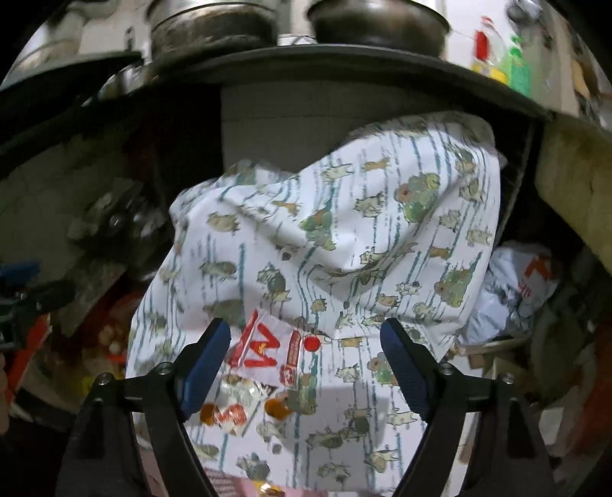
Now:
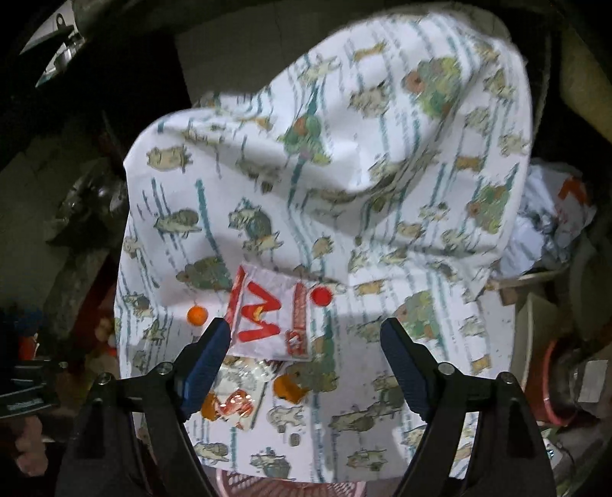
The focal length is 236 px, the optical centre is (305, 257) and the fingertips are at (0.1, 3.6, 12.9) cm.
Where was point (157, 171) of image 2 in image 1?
[213, 229]
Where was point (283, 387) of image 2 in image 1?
[272, 407]
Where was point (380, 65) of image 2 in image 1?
[381, 179]
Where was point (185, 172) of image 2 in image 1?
[234, 235]
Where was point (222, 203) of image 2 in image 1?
[254, 262]
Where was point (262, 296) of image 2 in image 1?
[266, 335]
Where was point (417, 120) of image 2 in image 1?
[399, 224]
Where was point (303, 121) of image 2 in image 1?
[320, 214]
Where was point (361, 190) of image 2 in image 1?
[353, 269]
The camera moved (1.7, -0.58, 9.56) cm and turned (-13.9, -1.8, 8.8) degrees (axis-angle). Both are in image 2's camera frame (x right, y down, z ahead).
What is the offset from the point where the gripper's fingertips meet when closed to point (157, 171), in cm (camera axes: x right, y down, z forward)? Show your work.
In image 1: (213, 229)
Lens distortion: too large to triangulate
Depth by eye ≈ 16.8 cm
Right of the camera ≈ -13.2 cm
Down from the camera ≈ -7.7 cm
From the fingertips = (right, down, depth) − fingertips = (-13.2, -7.7, 16.8) − (0.1, 3.6, 12.9) = (-13.3, -11.3, 3.9) cm
Between the fingers? no
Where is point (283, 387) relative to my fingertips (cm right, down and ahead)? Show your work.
In image 1: (272, 407)
Lens distortion: too large to triangulate
Depth by eye ≈ 25.7 cm
Right of the camera ≈ -2.8 cm
Down from the camera ≈ 16.0 cm
From the fingertips = (right, down, depth) − fingertips = (-2.8, 16.0, 25.7) − (0.1, 3.6, 12.9) = (-2.9, 12.4, 12.8) cm
Between the fingers? no
